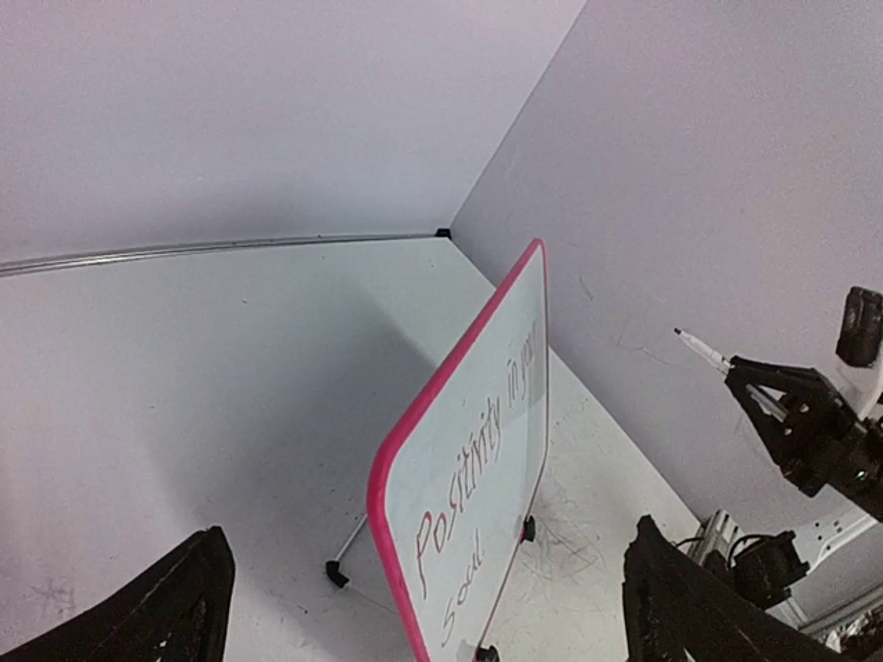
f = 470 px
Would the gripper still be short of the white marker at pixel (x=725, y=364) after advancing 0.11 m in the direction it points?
yes
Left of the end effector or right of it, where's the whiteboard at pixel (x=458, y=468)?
right
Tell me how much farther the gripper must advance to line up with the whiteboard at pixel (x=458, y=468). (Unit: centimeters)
about 13.1 cm
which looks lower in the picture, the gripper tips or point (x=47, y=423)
the gripper tips
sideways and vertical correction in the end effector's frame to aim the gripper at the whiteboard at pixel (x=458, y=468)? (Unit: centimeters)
right 1.5 cm, down 9.5 cm
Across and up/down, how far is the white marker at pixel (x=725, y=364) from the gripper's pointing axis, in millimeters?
right 214 mm, down 67 mm
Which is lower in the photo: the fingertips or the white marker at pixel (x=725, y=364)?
the fingertips
